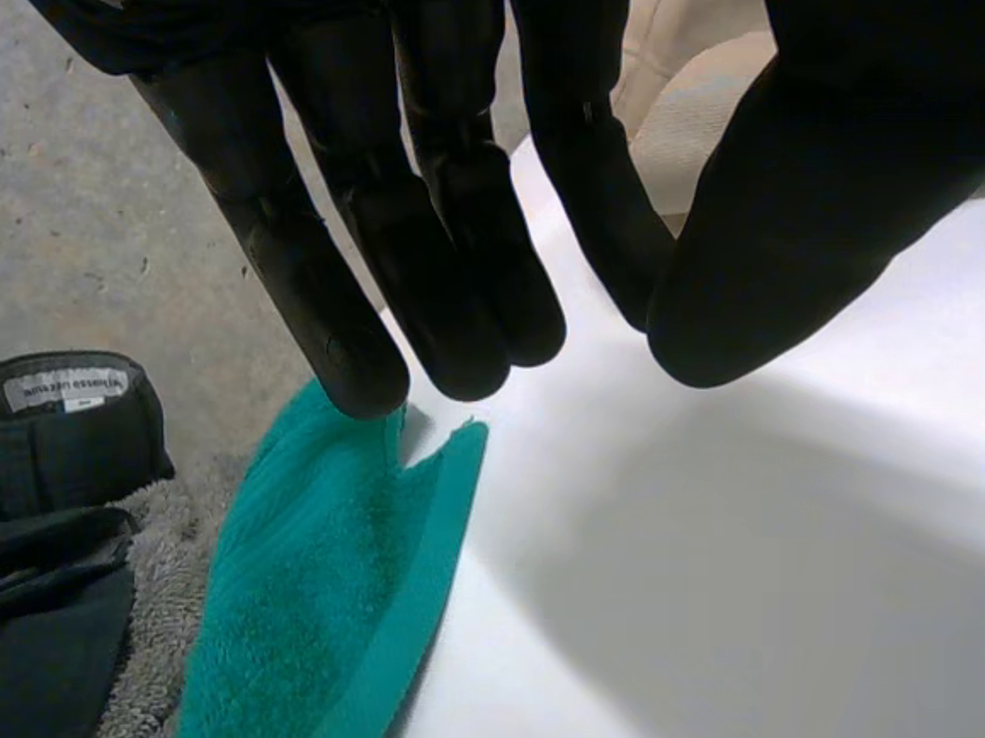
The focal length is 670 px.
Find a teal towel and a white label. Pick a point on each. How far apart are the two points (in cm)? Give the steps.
Teal towel: pixel (337, 550), depth ≈ 23.1 cm
White label: pixel (65, 385), depth ≈ 36.3 cm
Offset across the image ≈ 20.1 cm
Depth offset = 36.3 − 23.1 = 13.2 cm
Straight-line distance = √(offset across the image² + depth offset²) = √(20.1² + 13.2²) = 24.0 cm
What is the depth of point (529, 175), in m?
0.492
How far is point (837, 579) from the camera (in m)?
0.136
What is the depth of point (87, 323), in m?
0.469
